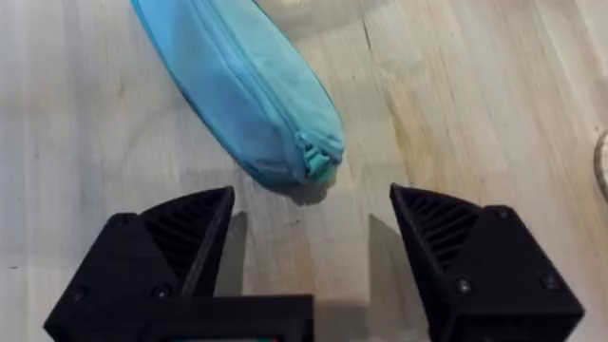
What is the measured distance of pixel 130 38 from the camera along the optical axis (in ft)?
0.943

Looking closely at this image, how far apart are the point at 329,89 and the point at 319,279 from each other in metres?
0.156

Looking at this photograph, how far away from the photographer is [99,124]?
0.875ft

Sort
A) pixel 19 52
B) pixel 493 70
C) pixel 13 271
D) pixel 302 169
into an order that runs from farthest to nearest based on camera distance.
pixel 493 70 > pixel 19 52 > pixel 13 271 > pixel 302 169

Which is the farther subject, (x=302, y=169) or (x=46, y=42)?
(x=46, y=42)

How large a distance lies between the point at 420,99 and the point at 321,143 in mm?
139

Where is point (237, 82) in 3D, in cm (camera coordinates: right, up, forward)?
(-4.1, 4.8, 20.0)

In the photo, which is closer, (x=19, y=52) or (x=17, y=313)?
(x=17, y=313)

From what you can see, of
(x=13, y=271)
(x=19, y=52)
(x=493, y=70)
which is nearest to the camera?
(x=13, y=271)

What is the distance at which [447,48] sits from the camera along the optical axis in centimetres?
32.2

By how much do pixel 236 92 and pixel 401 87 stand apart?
0.163 metres

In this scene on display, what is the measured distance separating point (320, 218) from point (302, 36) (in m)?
0.161

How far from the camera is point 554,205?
29.6 centimetres

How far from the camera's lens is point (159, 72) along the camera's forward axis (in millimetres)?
283

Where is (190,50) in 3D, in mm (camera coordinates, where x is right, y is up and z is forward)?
(-72, 70, 211)

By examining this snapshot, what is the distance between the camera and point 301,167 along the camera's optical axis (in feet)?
0.693

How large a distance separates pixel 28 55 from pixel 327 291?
0.296 m

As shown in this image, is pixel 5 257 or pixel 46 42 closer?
pixel 5 257

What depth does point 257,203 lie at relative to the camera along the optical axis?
0.874ft

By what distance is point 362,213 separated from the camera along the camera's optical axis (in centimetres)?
27.5

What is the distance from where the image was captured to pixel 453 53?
0.322 m

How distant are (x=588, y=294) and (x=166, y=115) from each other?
1.208 ft

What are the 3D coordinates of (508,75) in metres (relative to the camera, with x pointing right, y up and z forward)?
(0.187, 0.085, 0.323)
